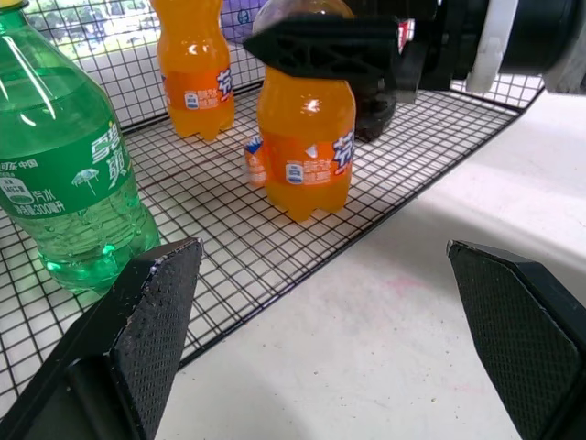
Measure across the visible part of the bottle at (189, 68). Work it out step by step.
True size: about 5.8 cm
Edge pixels: (161, 72), (229, 64)
Size in pixels = sqrt((229 - 161)^2 + (72 - 64)^2) = 68 px
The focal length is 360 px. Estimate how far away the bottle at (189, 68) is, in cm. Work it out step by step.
Distance = focal length * true size / size in pixels = 360 * 5.8 / 68 = 30.7 cm
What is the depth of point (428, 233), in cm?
24.6
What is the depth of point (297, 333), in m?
0.191
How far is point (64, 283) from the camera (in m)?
0.202
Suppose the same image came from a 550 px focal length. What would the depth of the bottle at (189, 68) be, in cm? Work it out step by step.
Distance = focal length * true size / size in pixels = 550 * 5.8 / 68 = 46.9 cm
